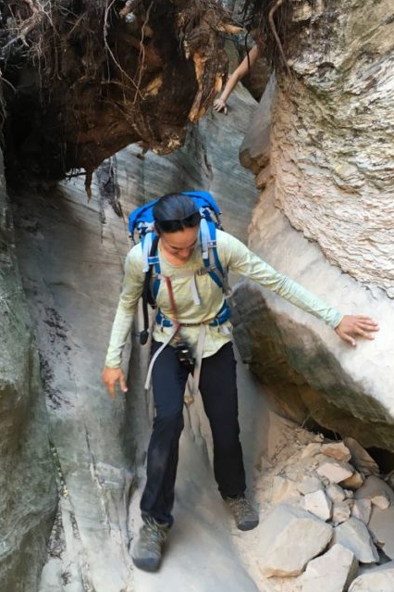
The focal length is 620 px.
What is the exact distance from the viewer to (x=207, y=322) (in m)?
3.86

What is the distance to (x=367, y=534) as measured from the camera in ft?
13.8

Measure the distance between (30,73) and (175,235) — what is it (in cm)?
286

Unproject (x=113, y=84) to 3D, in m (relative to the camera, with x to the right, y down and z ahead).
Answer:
(-0.64, -1.61, 4.89)

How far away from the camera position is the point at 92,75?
189 inches

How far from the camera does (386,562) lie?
4.09 m

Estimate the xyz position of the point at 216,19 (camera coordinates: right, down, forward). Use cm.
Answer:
(13, -183, 429)

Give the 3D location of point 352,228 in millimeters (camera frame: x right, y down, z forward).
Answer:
(936, -401, 3772)

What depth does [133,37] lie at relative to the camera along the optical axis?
14.7ft

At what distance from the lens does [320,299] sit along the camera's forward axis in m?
3.71

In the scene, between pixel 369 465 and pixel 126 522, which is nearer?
pixel 126 522

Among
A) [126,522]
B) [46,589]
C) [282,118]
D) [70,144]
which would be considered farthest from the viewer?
[70,144]

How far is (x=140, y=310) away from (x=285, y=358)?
1.69 m

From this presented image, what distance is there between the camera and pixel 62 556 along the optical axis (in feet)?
11.1

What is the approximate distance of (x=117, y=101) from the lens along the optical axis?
196 inches

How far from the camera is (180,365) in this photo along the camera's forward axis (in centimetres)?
389

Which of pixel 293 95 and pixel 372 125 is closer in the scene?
pixel 372 125

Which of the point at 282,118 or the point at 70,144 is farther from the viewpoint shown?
the point at 70,144

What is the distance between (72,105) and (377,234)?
282 centimetres

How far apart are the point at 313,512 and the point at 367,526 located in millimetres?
442

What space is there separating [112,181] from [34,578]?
473 centimetres

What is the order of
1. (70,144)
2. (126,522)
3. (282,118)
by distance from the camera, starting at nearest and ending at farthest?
(126,522) < (282,118) < (70,144)

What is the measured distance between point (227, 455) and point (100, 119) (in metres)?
2.95
